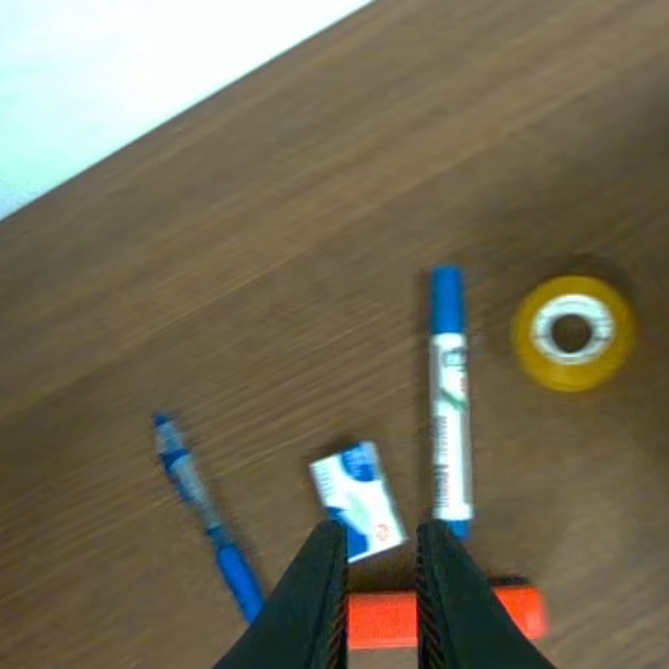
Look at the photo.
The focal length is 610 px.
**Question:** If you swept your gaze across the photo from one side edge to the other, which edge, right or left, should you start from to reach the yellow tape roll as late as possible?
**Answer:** left

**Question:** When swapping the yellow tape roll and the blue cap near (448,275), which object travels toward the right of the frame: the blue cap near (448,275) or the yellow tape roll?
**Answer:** the blue cap

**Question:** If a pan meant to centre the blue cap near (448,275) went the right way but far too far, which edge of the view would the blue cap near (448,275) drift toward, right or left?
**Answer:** left

